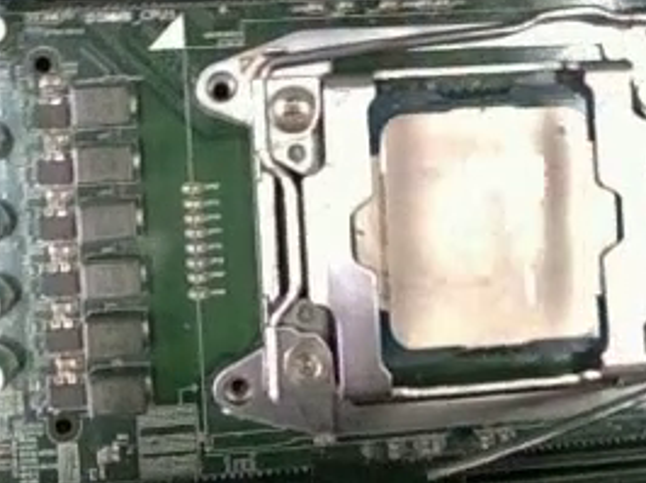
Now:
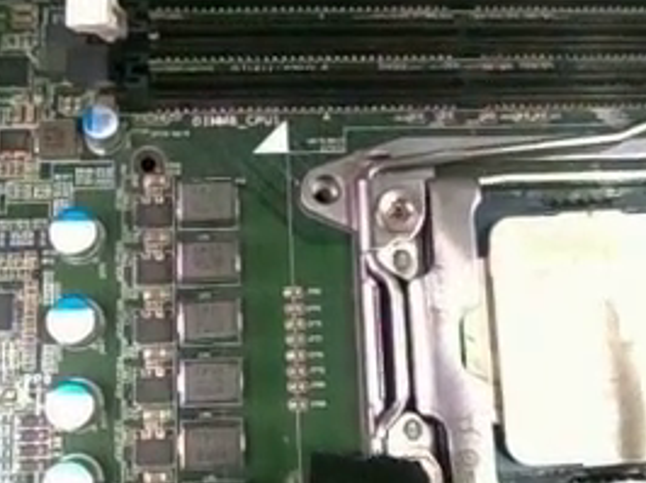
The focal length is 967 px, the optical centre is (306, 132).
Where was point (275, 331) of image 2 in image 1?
[175, 225]
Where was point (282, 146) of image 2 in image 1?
[178, 42]
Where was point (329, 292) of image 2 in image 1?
[227, 186]
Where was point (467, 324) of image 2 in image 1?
[358, 218]
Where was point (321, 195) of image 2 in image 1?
[218, 91]
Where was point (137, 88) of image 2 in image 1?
out of view
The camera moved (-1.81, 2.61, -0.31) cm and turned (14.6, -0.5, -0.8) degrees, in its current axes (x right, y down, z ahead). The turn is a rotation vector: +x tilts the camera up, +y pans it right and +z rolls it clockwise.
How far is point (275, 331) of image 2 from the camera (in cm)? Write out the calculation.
Same point in image 1: (175, 225)
Lens distortion: small
With the camera's turn undone = (175, 225) rotated by (-14.6, 0.5, 0.8) degrees = (173, 484)
Parallax in y = 484 - 331 = 153 px
Pixels from centre = 484 - 132 = 352 px
Depth = (focal length * move down - pixels from centre * move ahead) / parallax = (967 * 2.61 - 352 * (-0.31)) / 153 = (2523.87 - (-109.12)) / 153 = 2632.99 / 153 = 17.2 cm
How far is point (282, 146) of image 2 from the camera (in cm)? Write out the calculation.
Same point in image 1: (178, 42)
Lens distortion: small
With the camera's turn undone = (178, 42) rotated by (-14.6, 0.5, 0.8) degrees = (185, 288)
Parallax in y = 288 - 146 = 142 px
Pixels from centre = 288 - 132 = 156 px
Depth = (focal length * move down - pixels from centre * move ahead) / parallax = (967 * 2.61 - 156 * (-0.31)) / 142 = (2523.87 - (-48.36)) / 142 = 2572.23 / 142 = 18.1 cm
